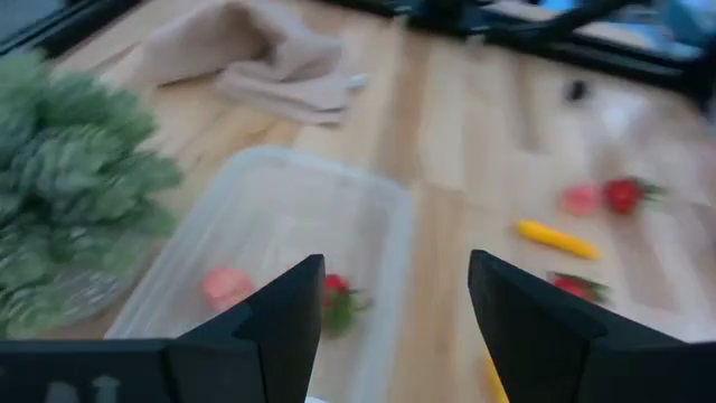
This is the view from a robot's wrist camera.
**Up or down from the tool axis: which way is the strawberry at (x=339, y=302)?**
down

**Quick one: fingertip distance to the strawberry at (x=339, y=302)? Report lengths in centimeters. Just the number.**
11.0

